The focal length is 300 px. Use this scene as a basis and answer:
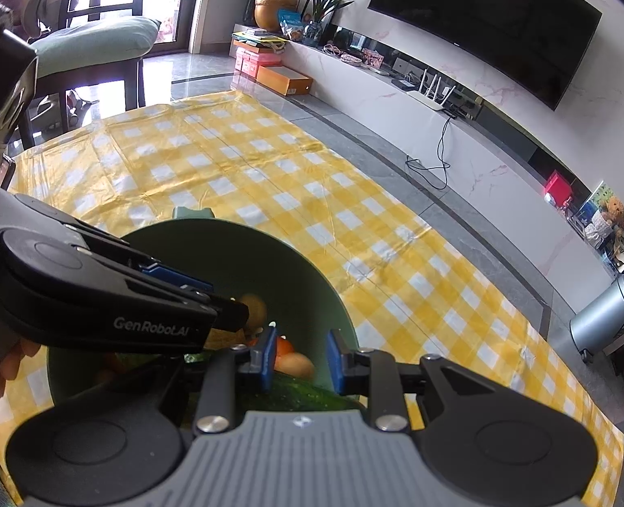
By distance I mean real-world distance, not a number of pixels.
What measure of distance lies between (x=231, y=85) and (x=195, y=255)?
183.2 cm

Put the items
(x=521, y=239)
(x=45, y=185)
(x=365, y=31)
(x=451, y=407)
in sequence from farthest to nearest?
(x=365, y=31) > (x=521, y=239) > (x=45, y=185) > (x=451, y=407)

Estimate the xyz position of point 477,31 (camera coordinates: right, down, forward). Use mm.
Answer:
(871, -1162, 1093)

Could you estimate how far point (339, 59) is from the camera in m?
1.57

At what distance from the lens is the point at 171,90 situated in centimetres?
149.8

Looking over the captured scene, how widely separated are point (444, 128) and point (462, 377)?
1592 millimetres

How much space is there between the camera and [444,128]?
136.6cm

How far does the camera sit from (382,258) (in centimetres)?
36.9

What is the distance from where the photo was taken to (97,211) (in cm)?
28.9

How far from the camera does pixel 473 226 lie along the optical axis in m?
1.32

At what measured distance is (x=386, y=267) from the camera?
0.36 metres

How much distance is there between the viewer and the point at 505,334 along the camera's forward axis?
0.35 metres

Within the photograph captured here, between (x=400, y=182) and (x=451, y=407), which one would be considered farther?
(x=400, y=182)

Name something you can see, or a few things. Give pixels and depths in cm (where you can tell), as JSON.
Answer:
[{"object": "cucumber", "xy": [308, 397]}, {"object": "chair", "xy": [92, 43], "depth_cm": 48.1}]

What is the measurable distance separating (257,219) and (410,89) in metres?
1.58

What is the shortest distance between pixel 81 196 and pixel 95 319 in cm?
33.4

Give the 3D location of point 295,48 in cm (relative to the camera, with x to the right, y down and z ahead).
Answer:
(-10.1, -138.1, 170.8)

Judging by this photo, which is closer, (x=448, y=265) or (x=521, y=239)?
(x=448, y=265)
